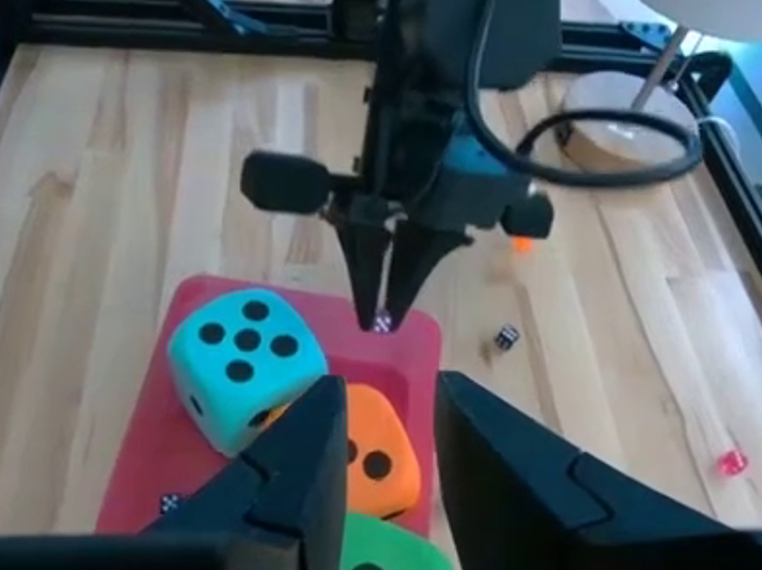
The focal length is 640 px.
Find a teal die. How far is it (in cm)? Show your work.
Location: (244, 352)
Edge pixels: (186, 408), (295, 310)
Size in the image = √((295 − 186)² + (408 − 310)²) = 147 px
Physical size ≈ 9.6 cm
Distance = focal length × physical size ÷ size in the image = 640 × 9.6 ÷ 147 = 41.8 cm
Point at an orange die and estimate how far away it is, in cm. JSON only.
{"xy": [381, 472], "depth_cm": 35.9}
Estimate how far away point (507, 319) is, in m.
0.525
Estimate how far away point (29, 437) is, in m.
0.433
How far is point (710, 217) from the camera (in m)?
0.613
